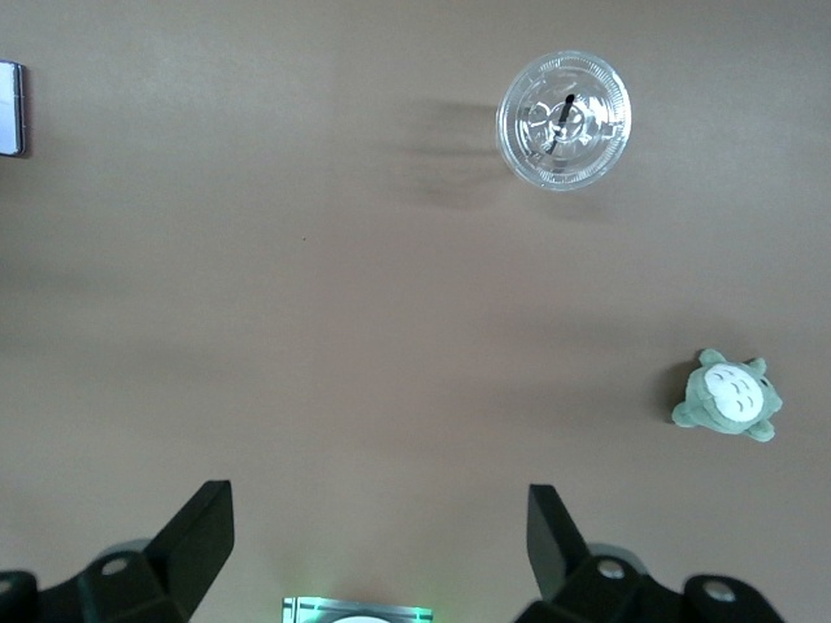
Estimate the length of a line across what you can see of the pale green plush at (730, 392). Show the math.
Real span ≈ 7.6 cm
Endpoints: (723, 432), (736, 362)
Span in the image = √((736 - 723)² + (432 - 362)²) = 71 px
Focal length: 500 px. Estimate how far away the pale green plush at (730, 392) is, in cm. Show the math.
Distance = focal length · real span / span in the image = 500 · 7.6 / 71 = 53.5 cm
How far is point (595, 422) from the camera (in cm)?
59.0
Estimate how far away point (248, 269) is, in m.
0.539
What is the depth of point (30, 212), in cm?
52.2
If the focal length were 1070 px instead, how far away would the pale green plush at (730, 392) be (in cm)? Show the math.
Distance = focal length · real span / span in the image = 1070 · 7.6 / 71 = 114.5 cm
